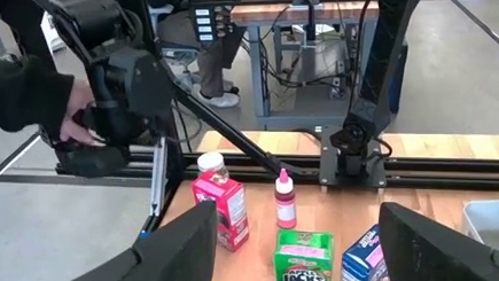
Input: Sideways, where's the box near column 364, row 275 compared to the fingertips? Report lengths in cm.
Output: Estimate: 10.4 centimeters to the right.
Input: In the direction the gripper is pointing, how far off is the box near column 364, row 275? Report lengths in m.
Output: Still 0.265 meters.
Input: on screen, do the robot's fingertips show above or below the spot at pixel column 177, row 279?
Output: The robot's fingertips appear above the spot at pixel column 177, row 279 in the frame.
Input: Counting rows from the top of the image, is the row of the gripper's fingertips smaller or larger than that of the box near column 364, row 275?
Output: The row number is smaller for the gripper's fingertips.
